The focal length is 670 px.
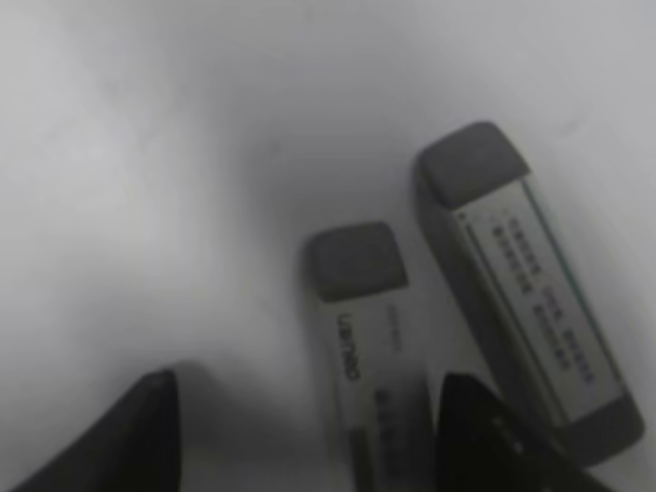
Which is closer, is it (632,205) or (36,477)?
(36,477)

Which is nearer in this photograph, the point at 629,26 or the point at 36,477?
the point at 36,477

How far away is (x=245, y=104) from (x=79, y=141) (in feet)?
0.10

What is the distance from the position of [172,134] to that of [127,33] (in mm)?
18

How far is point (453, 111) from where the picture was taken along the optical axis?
12.2cm

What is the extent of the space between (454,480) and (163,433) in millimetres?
47

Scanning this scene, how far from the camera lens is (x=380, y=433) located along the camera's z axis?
0.12 meters

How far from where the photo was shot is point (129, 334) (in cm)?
12.1

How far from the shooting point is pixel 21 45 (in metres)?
0.11

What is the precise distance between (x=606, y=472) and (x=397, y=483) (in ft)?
0.15

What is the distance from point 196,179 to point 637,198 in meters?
0.08

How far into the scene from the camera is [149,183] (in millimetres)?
116

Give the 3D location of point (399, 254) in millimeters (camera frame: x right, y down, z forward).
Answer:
(13, 2, 122)

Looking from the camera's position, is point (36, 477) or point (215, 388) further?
point (215, 388)

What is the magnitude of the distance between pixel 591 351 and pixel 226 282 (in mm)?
68

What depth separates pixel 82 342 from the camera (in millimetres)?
120

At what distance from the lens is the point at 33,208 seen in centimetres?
11.4

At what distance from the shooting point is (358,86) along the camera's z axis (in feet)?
0.39

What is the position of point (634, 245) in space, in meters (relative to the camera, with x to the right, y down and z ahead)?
(0.058, 0.000, 0.132)

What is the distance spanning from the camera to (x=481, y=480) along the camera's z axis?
97mm

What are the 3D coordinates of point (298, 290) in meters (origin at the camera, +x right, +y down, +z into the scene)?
(-0.005, 0.008, 0.124)
